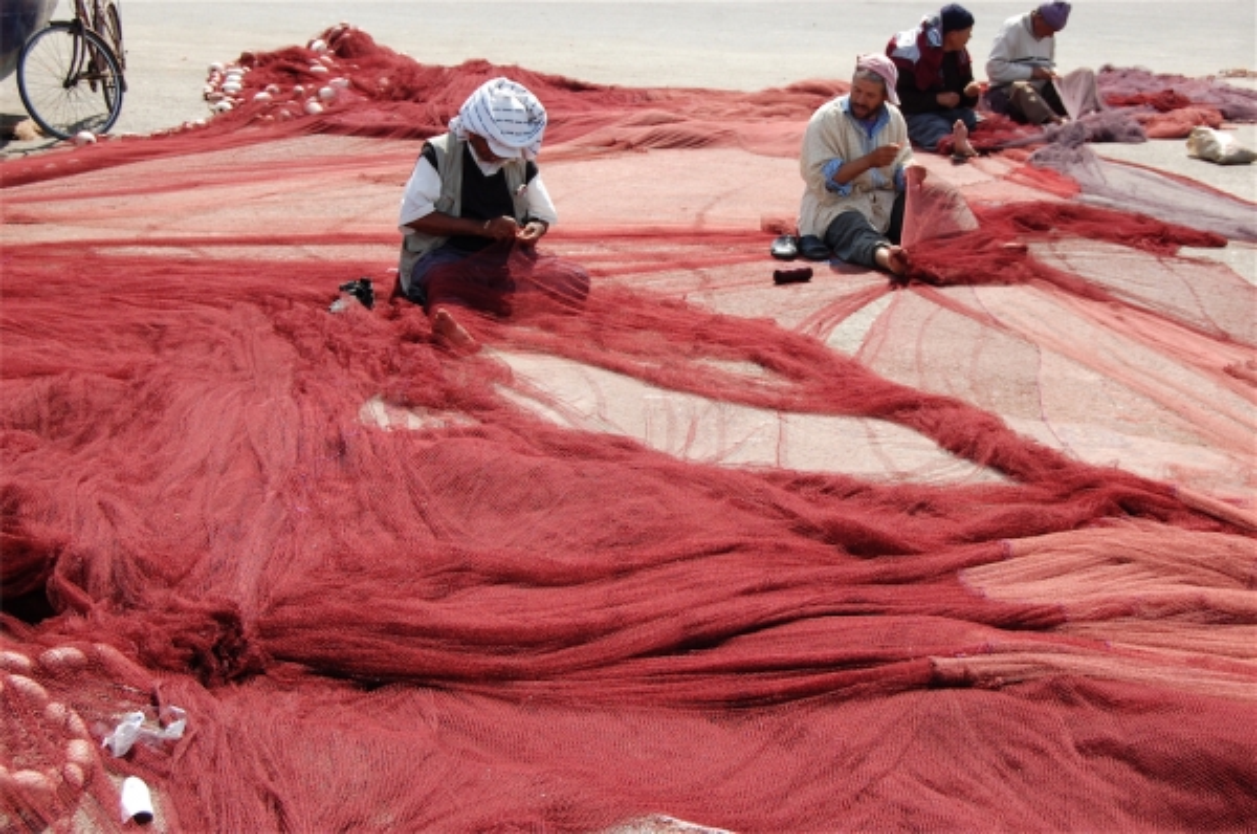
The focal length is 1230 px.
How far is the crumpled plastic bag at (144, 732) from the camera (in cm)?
240.4
